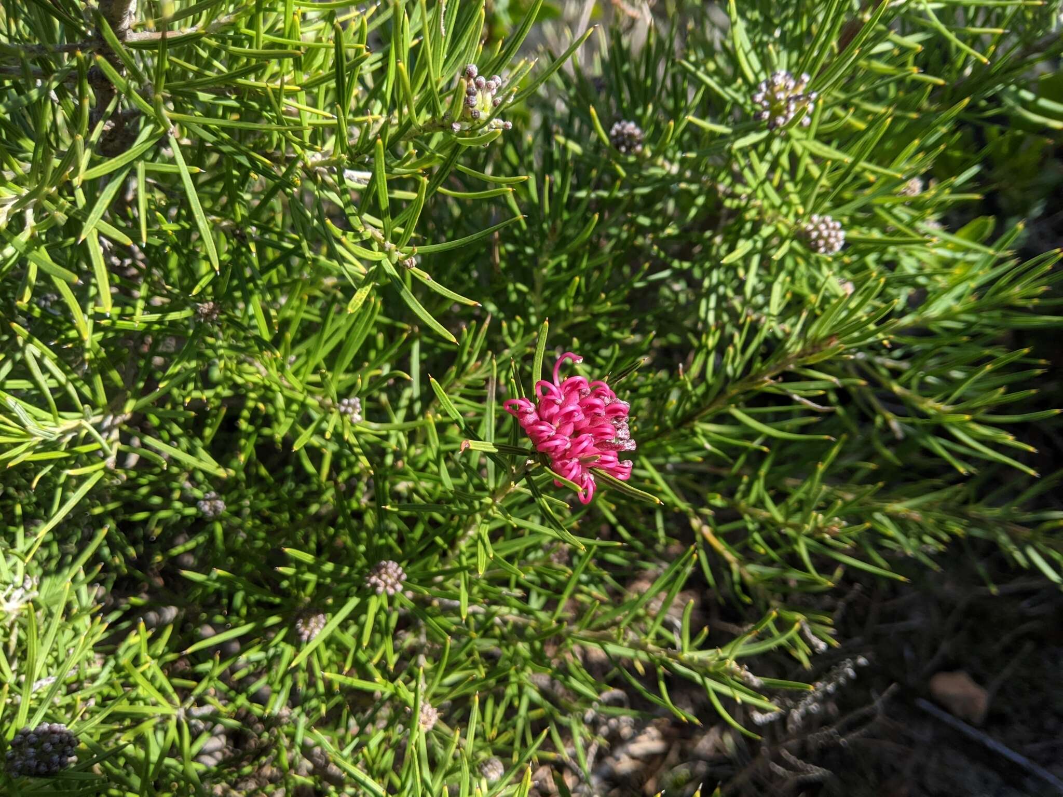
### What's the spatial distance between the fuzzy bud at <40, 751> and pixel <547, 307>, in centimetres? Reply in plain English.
Around 20.3 cm, point to point.

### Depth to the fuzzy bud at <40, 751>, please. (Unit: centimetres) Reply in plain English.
The depth is 27.1 cm.

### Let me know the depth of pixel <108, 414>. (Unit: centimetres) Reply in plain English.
Approximately 29.6 cm.

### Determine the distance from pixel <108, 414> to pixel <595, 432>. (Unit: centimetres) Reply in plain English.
It comes to 14.5 cm.

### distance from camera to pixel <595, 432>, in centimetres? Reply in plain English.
Roughly 23.4 cm from the viewpoint.

